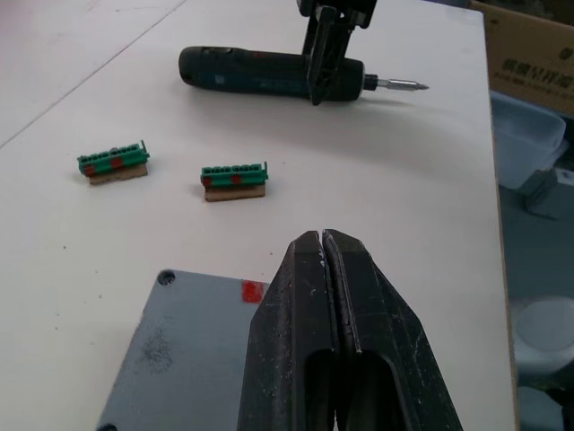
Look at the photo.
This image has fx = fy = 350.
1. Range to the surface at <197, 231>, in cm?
24.5cm
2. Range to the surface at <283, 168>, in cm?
28.7cm
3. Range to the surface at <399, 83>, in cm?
35.4cm
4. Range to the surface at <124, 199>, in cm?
25.8cm
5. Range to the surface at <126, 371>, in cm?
13.4cm
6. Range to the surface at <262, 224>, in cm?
25.1cm
